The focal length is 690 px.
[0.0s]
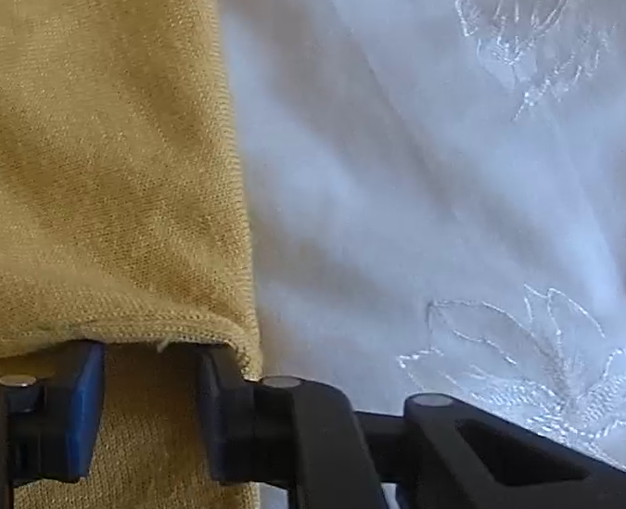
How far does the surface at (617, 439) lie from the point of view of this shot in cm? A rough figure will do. 16
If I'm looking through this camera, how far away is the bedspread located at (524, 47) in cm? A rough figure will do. 19
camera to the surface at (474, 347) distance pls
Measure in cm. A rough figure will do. 17
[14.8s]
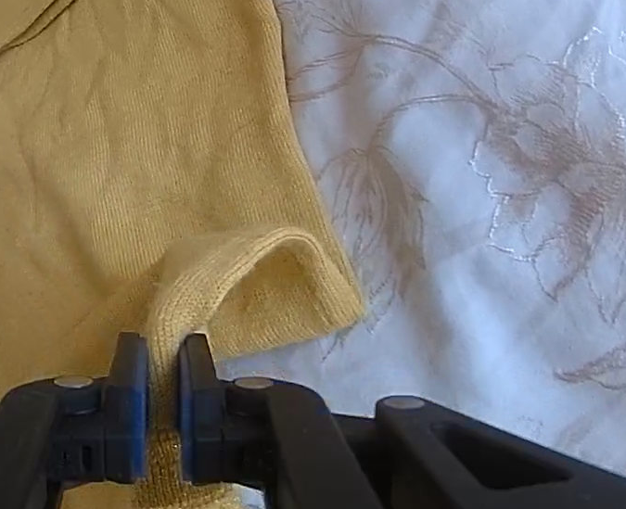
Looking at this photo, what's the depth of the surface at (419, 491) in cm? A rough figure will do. 8
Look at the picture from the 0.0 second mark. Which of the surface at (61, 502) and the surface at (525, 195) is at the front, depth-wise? surface at (61, 502)
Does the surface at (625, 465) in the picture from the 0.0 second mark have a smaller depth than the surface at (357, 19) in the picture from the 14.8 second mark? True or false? true
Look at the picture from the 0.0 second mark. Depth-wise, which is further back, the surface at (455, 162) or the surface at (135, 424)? surface at (455, 162)
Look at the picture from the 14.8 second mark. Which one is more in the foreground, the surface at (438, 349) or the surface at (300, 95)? surface at (438, 349)
